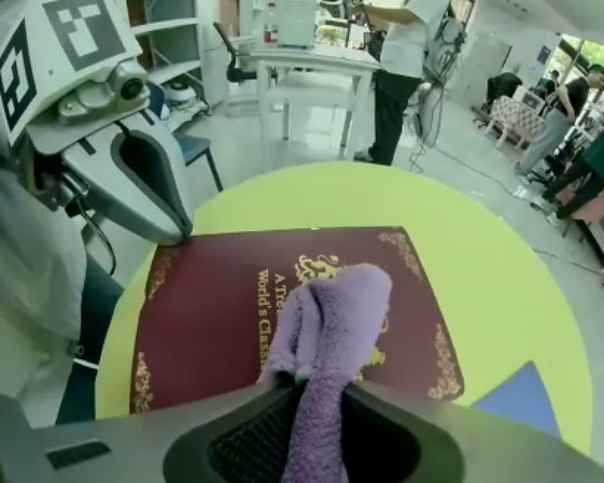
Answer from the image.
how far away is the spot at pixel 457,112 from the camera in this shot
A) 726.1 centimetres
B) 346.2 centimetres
B
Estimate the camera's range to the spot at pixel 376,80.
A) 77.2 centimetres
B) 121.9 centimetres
B
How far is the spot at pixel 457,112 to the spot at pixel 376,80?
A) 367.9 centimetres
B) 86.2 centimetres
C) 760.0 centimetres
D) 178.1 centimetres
A
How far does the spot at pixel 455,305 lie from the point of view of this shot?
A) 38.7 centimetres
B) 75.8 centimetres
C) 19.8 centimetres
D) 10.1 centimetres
C
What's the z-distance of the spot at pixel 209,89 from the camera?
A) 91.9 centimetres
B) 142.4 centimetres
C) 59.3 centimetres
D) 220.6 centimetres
D
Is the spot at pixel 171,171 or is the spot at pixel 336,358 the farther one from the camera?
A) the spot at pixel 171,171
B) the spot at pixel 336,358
A
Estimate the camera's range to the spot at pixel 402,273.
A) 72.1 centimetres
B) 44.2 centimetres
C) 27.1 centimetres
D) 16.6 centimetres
D
